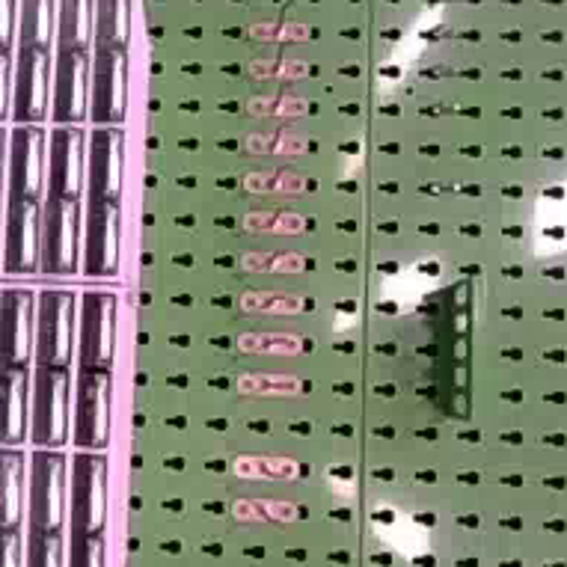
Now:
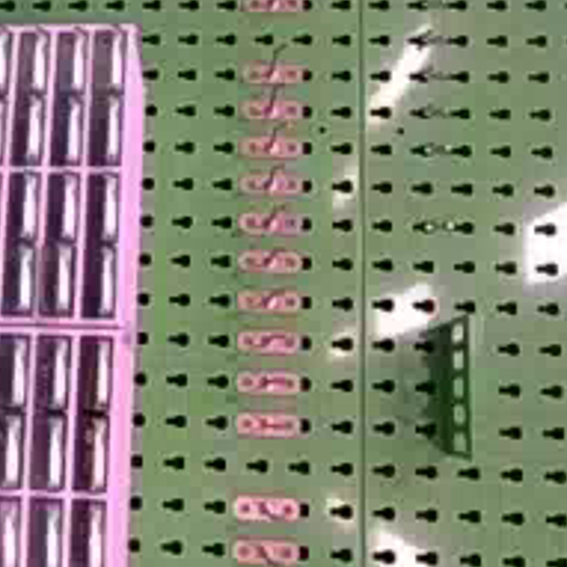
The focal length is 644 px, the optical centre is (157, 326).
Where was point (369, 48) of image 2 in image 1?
[379, 6]
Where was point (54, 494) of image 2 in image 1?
[56, 448]
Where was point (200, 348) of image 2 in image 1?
[202, 309]
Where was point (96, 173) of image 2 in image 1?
[100, 129]
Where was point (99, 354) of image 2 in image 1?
[101, 311]
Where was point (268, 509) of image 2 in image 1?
[268, 468]
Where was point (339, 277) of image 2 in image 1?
[343, 239]
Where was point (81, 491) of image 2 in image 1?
[83, 445]
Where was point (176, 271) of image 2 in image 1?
[180, 231]
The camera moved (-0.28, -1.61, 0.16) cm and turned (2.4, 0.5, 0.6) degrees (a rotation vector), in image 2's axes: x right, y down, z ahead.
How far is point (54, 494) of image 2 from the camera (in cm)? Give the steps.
Match in image 1: (56, 448)
Lens distortion: small
With the camera's turn undone = (56, 448) rotated by (-2.4, -0.5, -0.6) degrees = (51, 477)
Disparity in y = 477 - 494 = -17 px
Pixels from centre = 477 - 326 = 151 px
Depth = (focal length × move down - pixels from centre × move ahead) / disparity = (644 × (-1.61) - 151 × 0.16) / (-17) = (-1036.84 - 24.16) / (-17) = -1061 / (-17) = 62.4 cm
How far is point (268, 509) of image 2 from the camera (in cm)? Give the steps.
Match in image 1: (268, 468)
Lens distortion: small
With the camera's turn undone = (268, 468) rotated by (-2.4, -0.5, -0.6) degrees = (265, 495)
Disparity in y = 495 - 509 = -14 px
Pixels from centre = 495 - 326 = 169 px
Depth = (focal length × move down - pixels from centre × move ahead) / disparity = (644 × (-1.61) - 169 × 0.16) / (-14) = (-1036.84 - 27.04) / (-14) = -1063.88 / (-14) = 76.0 cm
